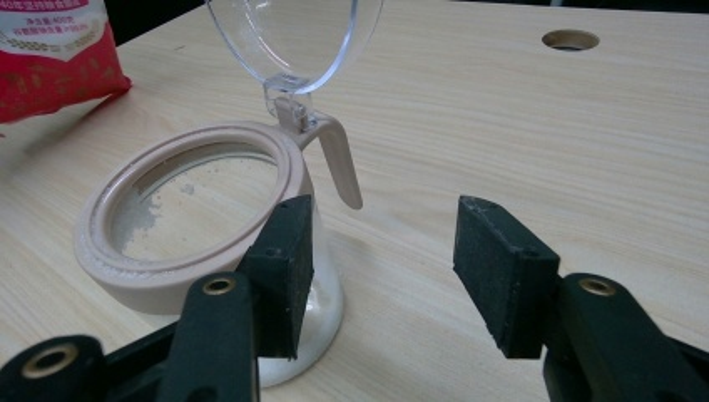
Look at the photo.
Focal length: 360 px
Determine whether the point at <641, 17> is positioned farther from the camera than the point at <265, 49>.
Yes

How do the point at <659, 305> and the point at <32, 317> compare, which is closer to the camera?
The point at <659, 305>

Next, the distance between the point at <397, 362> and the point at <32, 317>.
21.1 centimetres

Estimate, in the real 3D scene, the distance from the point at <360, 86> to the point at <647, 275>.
25.8 centimetres

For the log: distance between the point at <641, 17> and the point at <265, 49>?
41.4 centimetres

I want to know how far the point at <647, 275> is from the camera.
17.8 centimetres

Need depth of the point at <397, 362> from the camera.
16.5 centimetres

